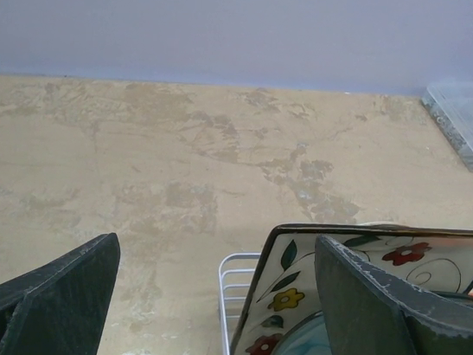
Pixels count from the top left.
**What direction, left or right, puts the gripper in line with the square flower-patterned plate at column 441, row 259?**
For the square flower-patterned plate at column 441, row 259, it's right.

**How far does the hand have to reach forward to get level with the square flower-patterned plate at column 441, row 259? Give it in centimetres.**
8.7 cm forward.

